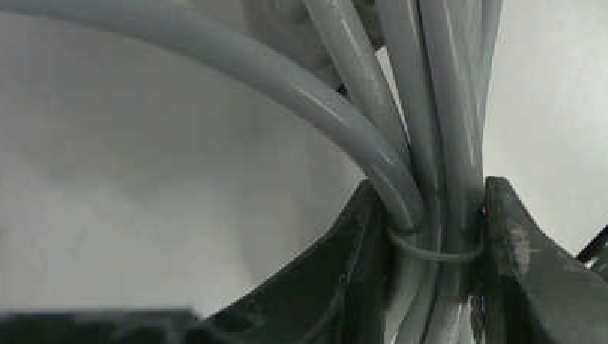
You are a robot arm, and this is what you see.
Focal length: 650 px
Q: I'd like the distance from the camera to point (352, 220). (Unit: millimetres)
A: about 114 millimetres
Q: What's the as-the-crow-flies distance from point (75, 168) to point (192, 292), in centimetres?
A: about 4.5 centimetres
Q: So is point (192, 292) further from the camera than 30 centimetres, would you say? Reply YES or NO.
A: NO
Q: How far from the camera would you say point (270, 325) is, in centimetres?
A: about 7.4 centimetres
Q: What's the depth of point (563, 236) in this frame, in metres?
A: about 0.227 metres
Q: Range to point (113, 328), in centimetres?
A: about 3.8 centimetres
